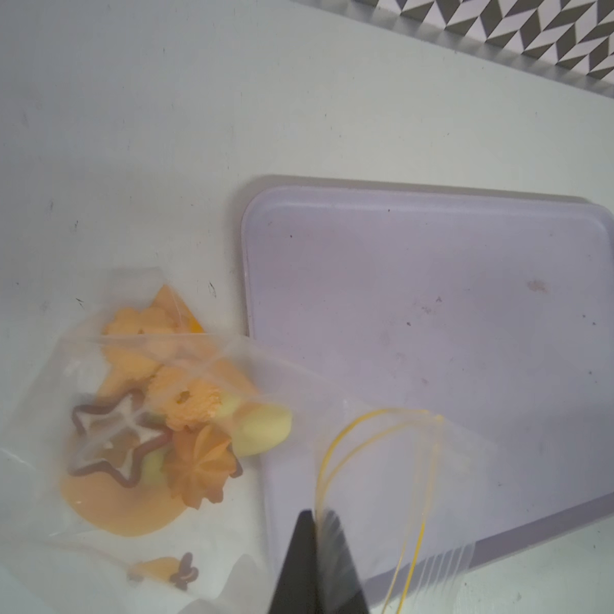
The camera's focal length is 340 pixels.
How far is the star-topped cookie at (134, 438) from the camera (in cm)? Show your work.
Real span ≈ 5.0 cm
Opposite edges: (78, 435), (170, 440)
Span in pixels = √((170 − 78)² + (440 − 435)²) = 92 px
Distance from the camera = focal length × real span ÷ span in pixels = 340 × 5.0 ÷ 92 = 18.5 cm
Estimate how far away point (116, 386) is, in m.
0.199
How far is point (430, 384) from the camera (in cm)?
28.0
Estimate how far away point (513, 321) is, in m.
0.316
